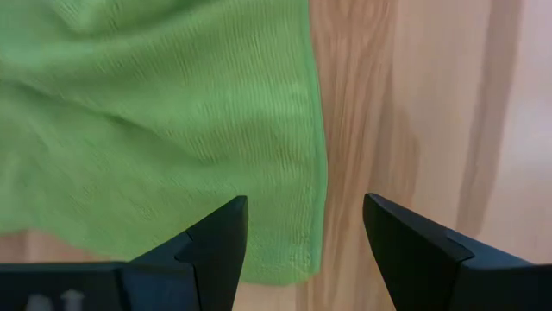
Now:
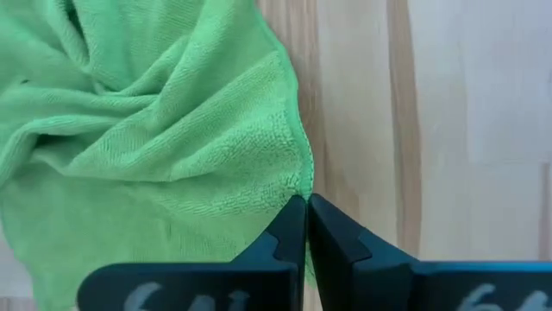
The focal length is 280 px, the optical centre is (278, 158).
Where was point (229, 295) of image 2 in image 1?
on the gripper
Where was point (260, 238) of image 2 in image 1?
on the gripper
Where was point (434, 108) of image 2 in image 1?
[532, 44]
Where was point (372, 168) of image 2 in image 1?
[442, 112]
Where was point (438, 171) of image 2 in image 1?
[520, 127]
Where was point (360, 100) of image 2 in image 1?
[445, 17]
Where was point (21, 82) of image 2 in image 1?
out of view
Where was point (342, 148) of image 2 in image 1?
[410, 78]
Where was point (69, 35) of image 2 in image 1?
out of view
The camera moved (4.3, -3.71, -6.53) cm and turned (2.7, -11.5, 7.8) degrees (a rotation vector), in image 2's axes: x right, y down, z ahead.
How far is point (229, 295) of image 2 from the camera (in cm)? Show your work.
In image 1: it moves with the camera, so can't triangulate
Depth: about 3.6 cm
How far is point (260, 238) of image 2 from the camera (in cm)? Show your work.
In image 1: it moves with the camera, so can't triangulate
Depth: about 6.9 cm
